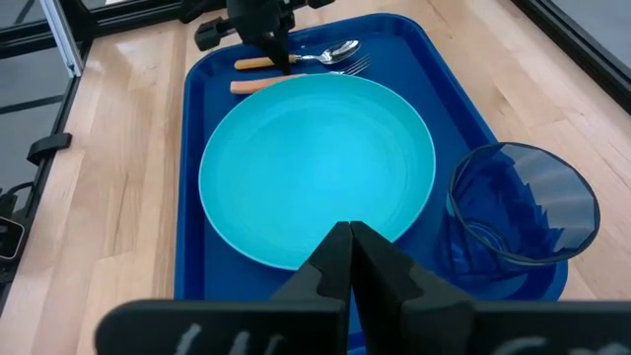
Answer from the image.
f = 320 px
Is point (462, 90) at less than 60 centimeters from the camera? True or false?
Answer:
True.
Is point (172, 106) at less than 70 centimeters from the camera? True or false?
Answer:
True.
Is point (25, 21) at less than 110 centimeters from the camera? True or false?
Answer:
True.
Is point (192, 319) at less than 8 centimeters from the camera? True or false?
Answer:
True.
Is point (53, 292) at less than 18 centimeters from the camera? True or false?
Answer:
False.
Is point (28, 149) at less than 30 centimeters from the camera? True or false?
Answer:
False.
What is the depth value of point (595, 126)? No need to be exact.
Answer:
Roughly 36 centimeters.
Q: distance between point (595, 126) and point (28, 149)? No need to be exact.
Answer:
Around 76 centimeters.
